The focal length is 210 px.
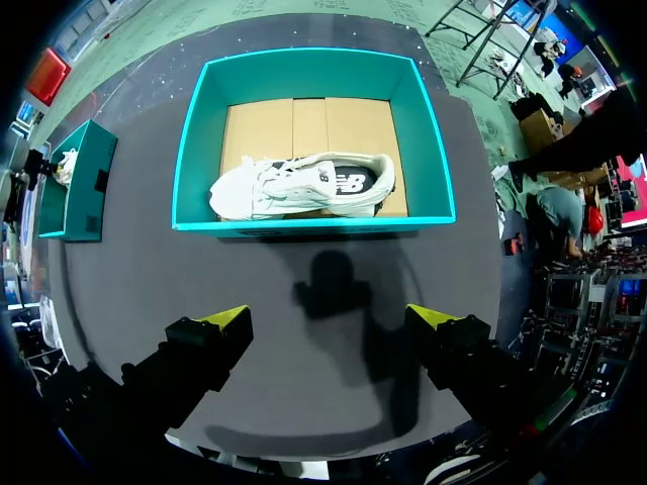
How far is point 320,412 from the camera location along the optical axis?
33.5 centimetres

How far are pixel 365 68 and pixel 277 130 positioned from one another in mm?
209

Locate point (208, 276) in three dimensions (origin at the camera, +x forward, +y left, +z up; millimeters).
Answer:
(348, 221, -81)

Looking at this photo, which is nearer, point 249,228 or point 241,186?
point 249,228

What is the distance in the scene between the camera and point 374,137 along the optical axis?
0.390 metres

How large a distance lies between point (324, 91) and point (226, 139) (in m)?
0.219

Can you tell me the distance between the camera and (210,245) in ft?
1.160

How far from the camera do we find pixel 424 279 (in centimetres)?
37.9

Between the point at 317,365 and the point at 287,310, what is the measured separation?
12.5 centimetres

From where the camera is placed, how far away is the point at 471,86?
1368 mm

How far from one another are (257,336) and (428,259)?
355mm

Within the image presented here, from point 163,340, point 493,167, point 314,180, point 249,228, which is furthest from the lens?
point 493,167

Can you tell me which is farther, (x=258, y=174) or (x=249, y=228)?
(x=258, y=174)

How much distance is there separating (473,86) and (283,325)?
2437 millimetres

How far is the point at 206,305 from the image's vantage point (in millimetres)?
343

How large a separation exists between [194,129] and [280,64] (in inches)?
7.31

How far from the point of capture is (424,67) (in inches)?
53.24

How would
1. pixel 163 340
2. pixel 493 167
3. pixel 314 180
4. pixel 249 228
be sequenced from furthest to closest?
pixel 493 167, pixel 163 340, pixel 314 180, pixel 249 228

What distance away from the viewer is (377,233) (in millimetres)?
379

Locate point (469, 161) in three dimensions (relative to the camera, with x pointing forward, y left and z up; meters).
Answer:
(0.416, -0.342, 0.173)

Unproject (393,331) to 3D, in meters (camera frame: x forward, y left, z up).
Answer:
(0.365, -0.125, -0.190)

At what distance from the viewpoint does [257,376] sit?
0.336 m

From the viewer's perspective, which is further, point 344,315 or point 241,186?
point 344,315
